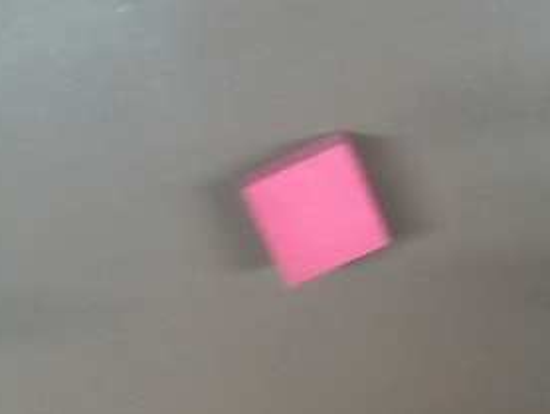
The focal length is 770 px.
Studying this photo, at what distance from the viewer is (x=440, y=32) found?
1.452ft

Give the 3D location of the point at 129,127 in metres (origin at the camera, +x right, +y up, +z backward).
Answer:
(-0.083, 0.044, -0.465)

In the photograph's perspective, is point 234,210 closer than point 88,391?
Yes

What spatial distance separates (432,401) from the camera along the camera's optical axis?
48.7 centimetres

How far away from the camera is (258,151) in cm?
46.3

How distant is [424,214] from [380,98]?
0.07m

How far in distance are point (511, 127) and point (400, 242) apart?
93mm

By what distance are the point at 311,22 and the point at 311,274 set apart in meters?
0.14

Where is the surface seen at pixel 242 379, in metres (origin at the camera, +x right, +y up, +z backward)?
(-0.021, -0.112, -0.493)

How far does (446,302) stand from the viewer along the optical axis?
473mm

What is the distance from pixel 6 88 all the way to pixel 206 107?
0.375 feet

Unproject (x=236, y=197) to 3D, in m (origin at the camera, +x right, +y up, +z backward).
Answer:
(-0.022, 0.005, -0.469)

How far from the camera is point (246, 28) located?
44.9 cm

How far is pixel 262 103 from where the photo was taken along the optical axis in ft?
1.50

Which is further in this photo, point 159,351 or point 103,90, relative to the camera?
point 159,351

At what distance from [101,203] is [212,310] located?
3.65 inches

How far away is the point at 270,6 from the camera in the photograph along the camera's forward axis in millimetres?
446

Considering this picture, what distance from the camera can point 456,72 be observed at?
0.45 meters

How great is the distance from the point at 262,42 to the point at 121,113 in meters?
0.09

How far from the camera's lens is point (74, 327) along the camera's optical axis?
0.49m
